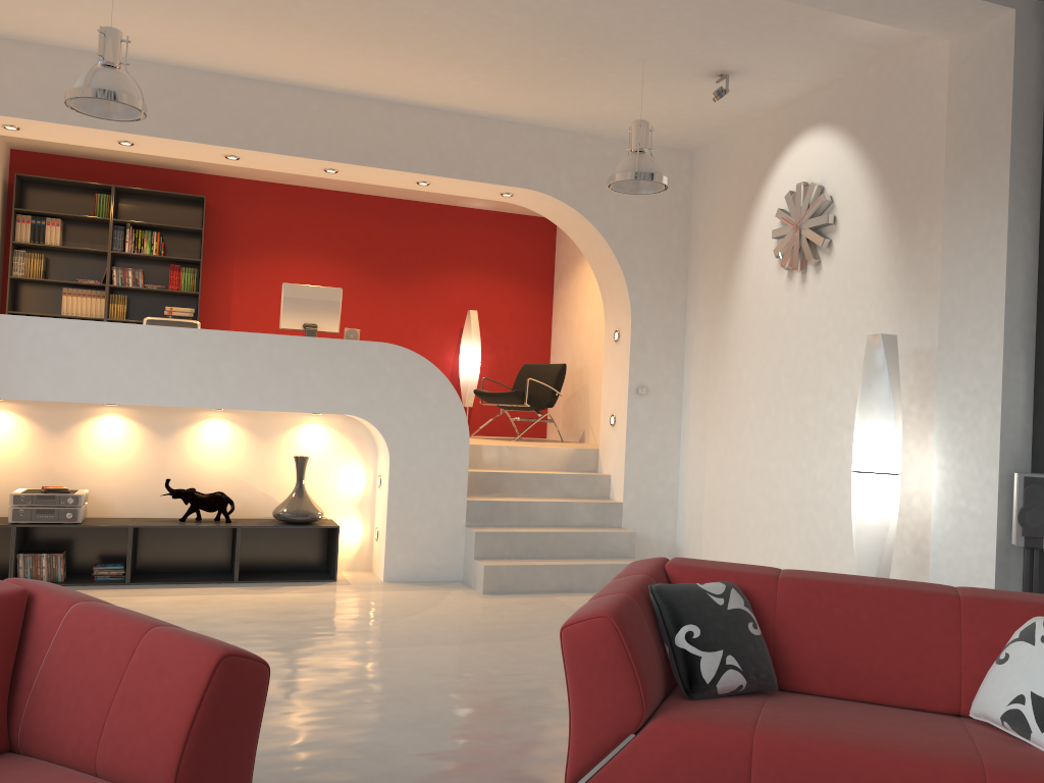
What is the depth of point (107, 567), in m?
6.14
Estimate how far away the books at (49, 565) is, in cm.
598.2
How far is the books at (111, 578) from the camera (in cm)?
614.8
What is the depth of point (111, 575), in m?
6.14
